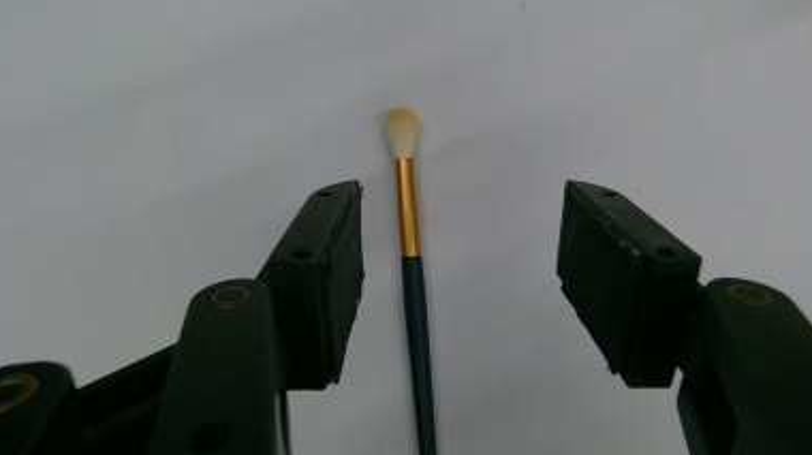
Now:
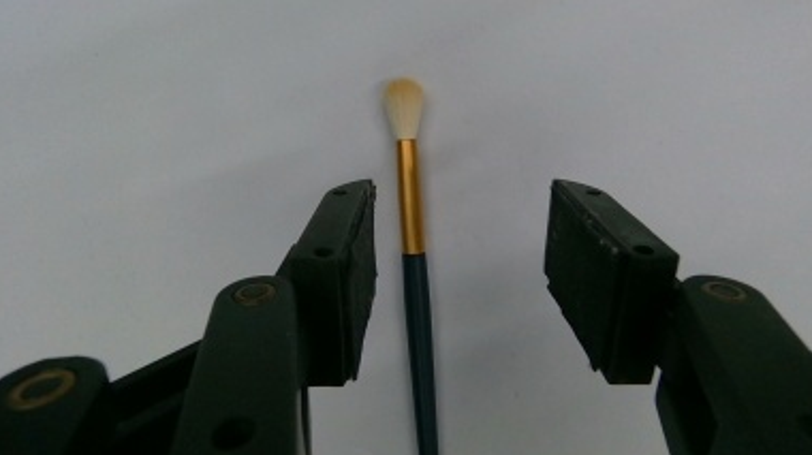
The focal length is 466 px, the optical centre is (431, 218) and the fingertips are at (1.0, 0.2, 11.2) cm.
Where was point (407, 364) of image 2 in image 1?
[405, 358]
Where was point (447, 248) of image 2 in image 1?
[443, 251]
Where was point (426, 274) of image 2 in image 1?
[422, 275]
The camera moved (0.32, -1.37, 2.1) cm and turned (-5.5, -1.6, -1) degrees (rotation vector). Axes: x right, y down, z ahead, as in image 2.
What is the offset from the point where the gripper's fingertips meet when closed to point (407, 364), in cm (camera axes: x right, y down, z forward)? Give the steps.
In image 1: (405, 358)
Lens distortion: small
Corrected for the turn = (405, 358) rotated by (5.5, 1.6, 1) degrees = (417, 310)
Parallax in y = 310 - 364 = -54 px
Pixels from centre = 310 - 218 = 92 px
Depth = (focal length * move down - pixels from centre * move ahead) / parallax = (466 * (-1.37) - 92 * 2.1) / (-54) = (-638.42 - 193.2) / (-54) = -831.62 / (-54) = 15.4 cm
Right of the camera = (x - centre x) * depth / focal length = (407 - 431) * 15.4 / 466 = -0.8 cm
Down from the camera = (y - centre y) * depth / focal length = (364 - 218) * 15.4 / 466 = 4.8 cm
From the fingertips = (right, down, depth) - fingertips = (-0.8, 4.8, 15.4) - (1.0, 0.2, 11.2) = (-1.8, 4.6, 4.2) cm
Would the fingertips close on that exact spot? no
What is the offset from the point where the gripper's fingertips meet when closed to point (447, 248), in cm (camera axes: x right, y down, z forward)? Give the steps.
In image 1: (443, 251)
Lens distortion: small
Corrected for the turn = (443, 251) rotated by (5.5, 1.6, 1) degrees = (456, 207)
Parallax in y = 207 - 248 = -41 px
Pixels from centre = 207 - 218 = -11 px
Depth = (focal length * move down - pixels from centre * move ahead) / parallax = (466 * (-1.37) - (-11) * 2.1) / (-41) = (-638.42 - (-23.1)) / (-41) = -615.32 / (-41) = 15.0 cm
Right of the camera = (x - centre x) * depth / focal length = (447 - 431) * 15.0 / 466 = 0.5 cm
Down from the camera = (y - centre y) * depth / focal length = (248 - 218) * 15.0 / 466 = 1.0 cm
From the fingertips = (right, down, depth) - fingertips = (0.5, 1.0, 15.0) - (1.0, 0.2, 11.2) = (-0.5, 0.8, 3.8) cm
Would the fingertips close on that exact spot? no
